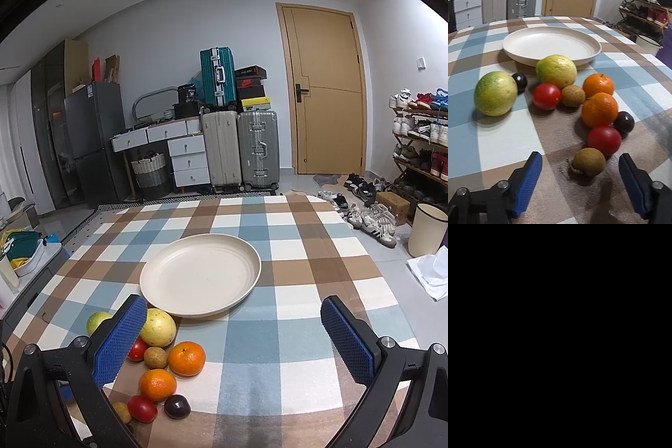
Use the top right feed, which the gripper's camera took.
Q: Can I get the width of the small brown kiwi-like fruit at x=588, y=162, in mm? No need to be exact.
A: 28
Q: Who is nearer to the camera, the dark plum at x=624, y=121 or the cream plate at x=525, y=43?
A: dark plum
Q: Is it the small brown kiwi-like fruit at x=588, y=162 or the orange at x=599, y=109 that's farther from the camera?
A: orange
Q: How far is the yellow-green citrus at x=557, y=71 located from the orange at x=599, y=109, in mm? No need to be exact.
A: 69
